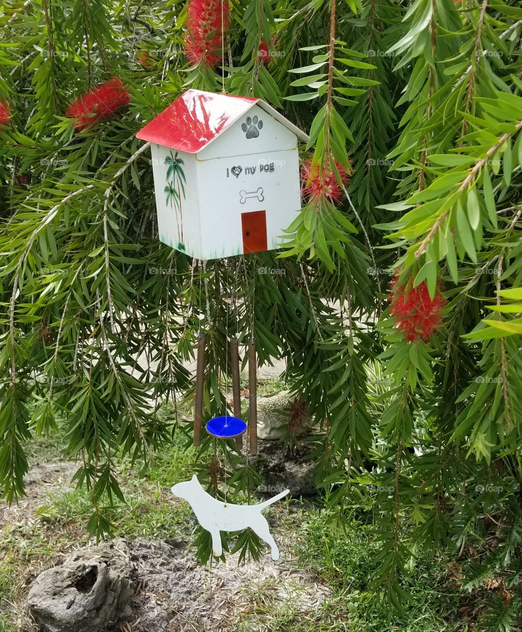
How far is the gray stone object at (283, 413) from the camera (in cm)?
295.1
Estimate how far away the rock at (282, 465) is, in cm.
276.4
